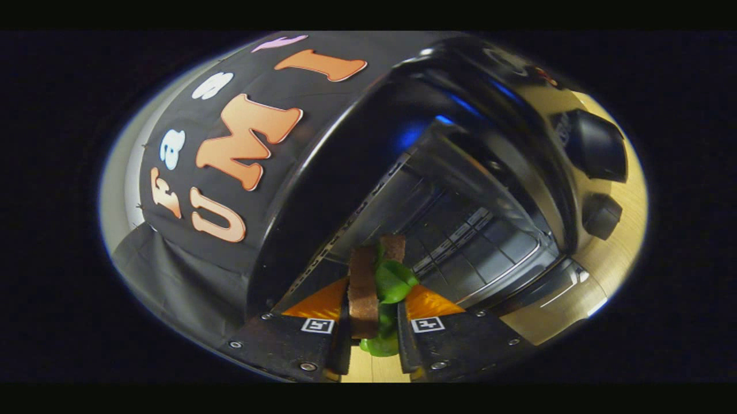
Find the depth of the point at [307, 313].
8.1 cm

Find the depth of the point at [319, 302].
9.6 cm

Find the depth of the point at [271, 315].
6.8 cm

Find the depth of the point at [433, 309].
8.5 cm

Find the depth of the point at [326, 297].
10.2 cm

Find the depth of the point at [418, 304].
9.2 cm

